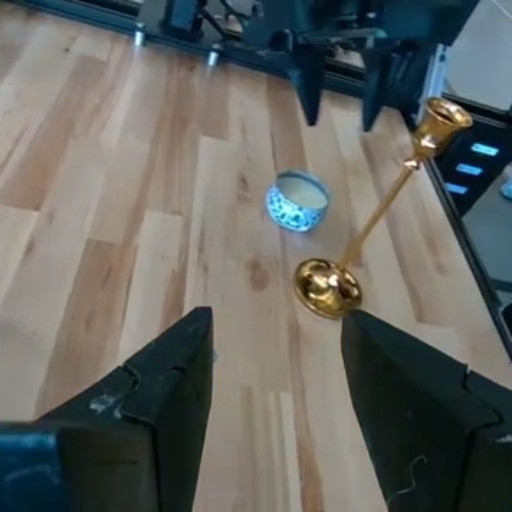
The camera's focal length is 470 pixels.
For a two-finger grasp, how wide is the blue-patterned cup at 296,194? 0.059 metres
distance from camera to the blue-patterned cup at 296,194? 0.476 metres
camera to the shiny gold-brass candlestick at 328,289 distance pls 0.422 metres
